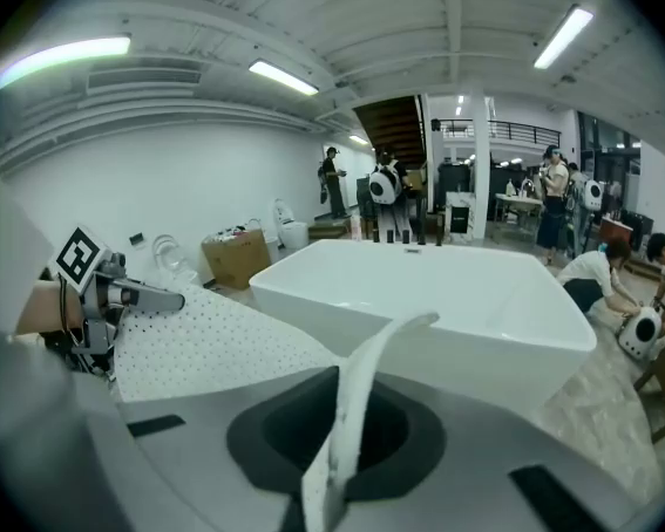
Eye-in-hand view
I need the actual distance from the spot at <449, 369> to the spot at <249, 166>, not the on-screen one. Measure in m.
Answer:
~3.80m
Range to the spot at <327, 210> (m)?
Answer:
~5.12m
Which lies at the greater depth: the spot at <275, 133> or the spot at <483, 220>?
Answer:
the spot at <275, 133>
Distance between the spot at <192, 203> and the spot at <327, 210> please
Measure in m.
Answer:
~3.53m
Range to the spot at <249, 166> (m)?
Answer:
~2.92m
